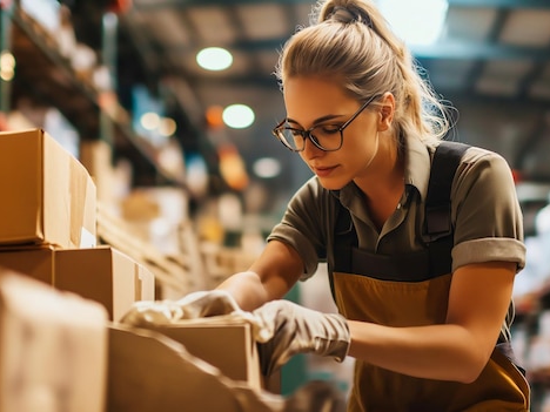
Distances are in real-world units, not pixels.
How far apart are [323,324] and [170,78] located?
885 centimetres

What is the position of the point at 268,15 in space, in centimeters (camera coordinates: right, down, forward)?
(-8, -220, 925)

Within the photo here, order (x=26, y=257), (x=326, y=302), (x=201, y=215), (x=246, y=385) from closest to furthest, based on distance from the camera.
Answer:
(x=246, y=385) → (x=26, y=257) → (x=326, y=302) → (x=201, y=215)

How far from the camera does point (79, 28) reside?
21.7 ft

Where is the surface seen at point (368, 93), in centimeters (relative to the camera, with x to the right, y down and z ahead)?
(23, -28, 197)

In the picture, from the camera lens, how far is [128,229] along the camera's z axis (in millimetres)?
4514

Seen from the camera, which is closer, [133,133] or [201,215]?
[133,133]

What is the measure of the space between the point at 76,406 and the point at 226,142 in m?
11.6

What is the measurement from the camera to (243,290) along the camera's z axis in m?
1.96

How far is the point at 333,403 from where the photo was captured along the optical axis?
1.43 metres

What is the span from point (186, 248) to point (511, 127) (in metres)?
7.25

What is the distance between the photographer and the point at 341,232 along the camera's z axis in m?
2.13

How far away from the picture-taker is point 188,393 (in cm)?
127

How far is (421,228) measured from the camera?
1957 mm

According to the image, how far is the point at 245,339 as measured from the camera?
133 cm

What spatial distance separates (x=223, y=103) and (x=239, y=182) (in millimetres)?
1214

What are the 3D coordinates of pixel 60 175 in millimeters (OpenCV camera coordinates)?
(-451, -64, 1672)

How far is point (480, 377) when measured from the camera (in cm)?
189

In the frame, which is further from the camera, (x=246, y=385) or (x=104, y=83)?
(x=104, y=83)

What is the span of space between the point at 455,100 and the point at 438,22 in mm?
4127

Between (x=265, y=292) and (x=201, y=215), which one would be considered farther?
(x=201, y=215)

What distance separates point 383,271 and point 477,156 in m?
0.36

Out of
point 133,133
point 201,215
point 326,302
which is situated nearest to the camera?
point 326,302
